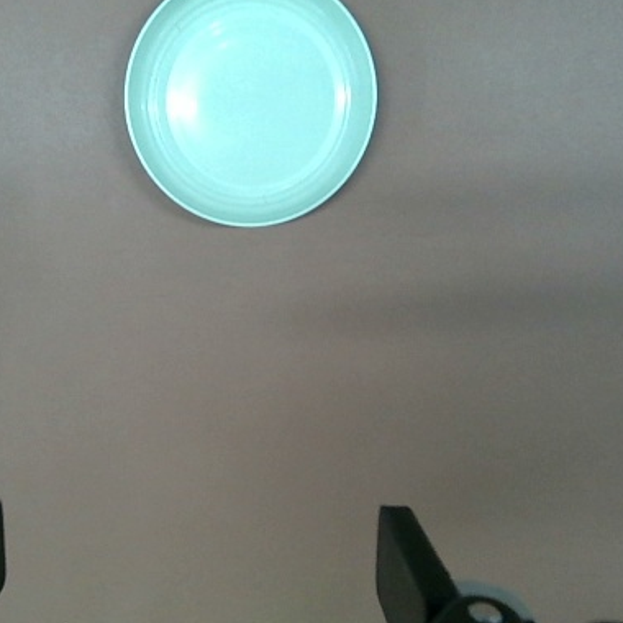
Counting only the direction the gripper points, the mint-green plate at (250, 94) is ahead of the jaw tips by 0.371 m.
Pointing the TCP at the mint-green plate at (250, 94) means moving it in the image up.
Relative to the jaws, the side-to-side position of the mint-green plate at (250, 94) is 0.025 m right.
